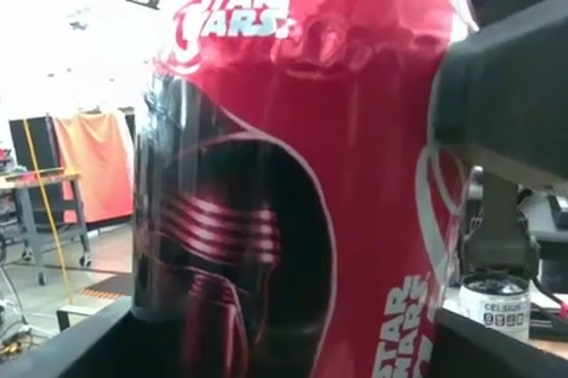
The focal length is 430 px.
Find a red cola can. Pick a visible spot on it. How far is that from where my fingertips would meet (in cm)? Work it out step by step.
Where the fingertips would meet: pixel (274, 316), depth ≈ 11.0 cm
Red cola can: pixel (300, 192), depth ≈ 6.7 cm
Ahead = object depth - fingertip depth = 6.7 - 11.0 = -4.3 cm
Right of the fingertips ≈ 0.0 cm
Down from the fingertips ≈ -2.7 cm
Total distance = sqrt(ahead^2 + right^2 + down^2) = sqrt((-4.3)^2 + 0.0^2 + (-2.7)^2) = 5.1 cm
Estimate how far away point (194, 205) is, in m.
0.07
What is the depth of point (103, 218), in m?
5.62
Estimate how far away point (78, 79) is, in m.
5.28
